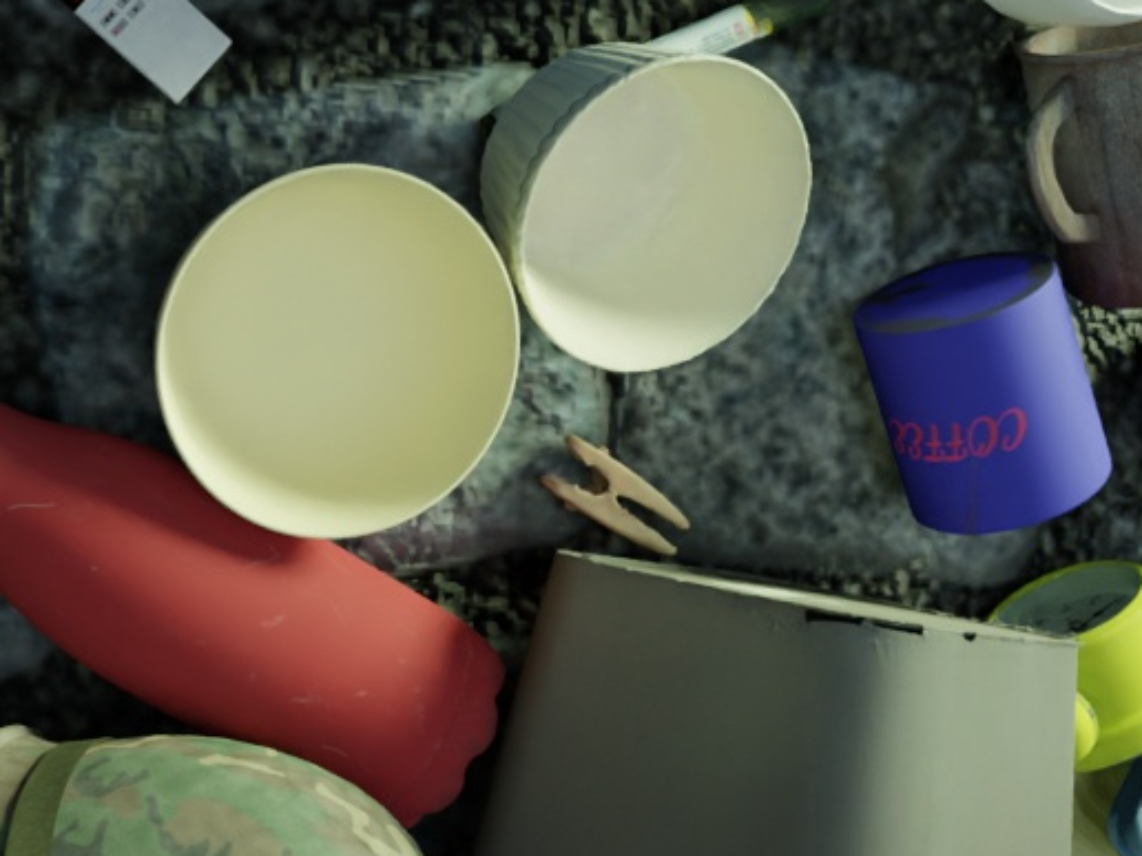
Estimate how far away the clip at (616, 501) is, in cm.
75.0
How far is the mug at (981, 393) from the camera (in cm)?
79.4
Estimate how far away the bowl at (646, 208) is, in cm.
70.8
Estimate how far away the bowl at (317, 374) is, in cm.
66.7
